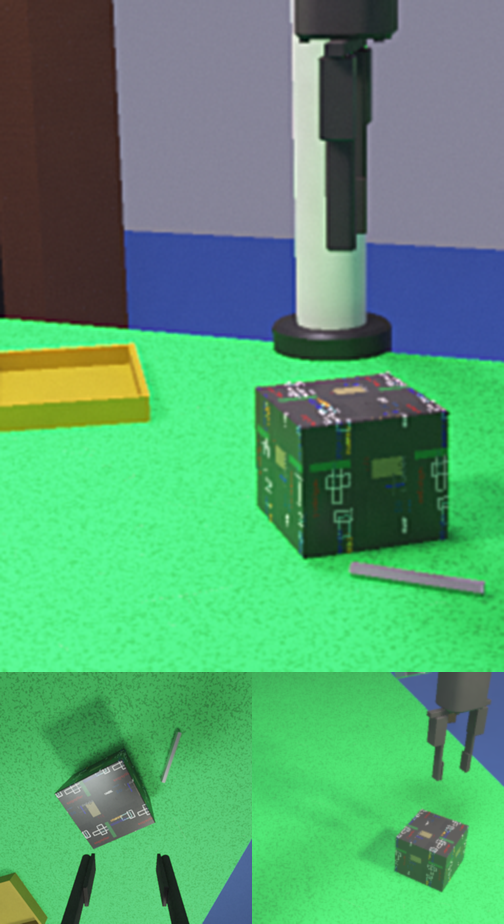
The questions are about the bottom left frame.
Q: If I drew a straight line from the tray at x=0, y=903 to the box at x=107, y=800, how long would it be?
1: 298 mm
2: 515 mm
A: 1
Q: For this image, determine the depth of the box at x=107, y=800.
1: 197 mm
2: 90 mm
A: 1
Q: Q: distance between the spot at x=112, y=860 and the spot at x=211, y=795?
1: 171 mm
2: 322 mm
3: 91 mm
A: 1
